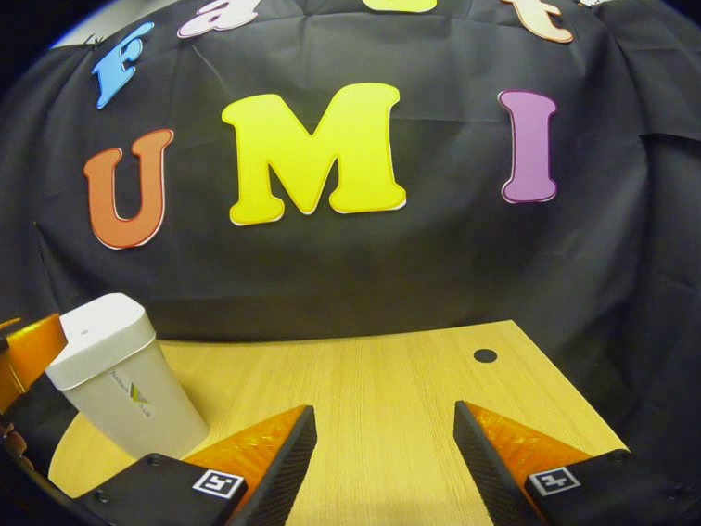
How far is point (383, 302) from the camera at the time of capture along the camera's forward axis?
2.230ft

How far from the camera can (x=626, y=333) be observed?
57.4 centimetres

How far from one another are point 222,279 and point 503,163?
68.6 centimetres

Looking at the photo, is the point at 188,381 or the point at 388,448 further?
the point at 188,381

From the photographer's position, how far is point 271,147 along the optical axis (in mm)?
543

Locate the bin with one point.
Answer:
(121, 385)

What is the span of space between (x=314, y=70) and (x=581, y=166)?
2.175 ft

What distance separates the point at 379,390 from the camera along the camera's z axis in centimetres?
53.9

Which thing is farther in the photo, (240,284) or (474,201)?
(240,284)

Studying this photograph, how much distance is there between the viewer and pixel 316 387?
565 millimetres

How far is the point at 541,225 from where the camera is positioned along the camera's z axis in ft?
1.926

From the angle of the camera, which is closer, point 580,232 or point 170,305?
point 580,232

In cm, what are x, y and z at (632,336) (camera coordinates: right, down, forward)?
(81.6, 22.7, 54.3)

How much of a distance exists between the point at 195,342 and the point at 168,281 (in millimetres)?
241

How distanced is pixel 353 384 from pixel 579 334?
686mm

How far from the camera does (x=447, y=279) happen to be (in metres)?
0.651

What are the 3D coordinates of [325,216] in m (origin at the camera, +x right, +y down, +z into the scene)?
(-0.052, -0.105, 0.586)

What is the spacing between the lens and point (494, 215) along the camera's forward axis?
582mm
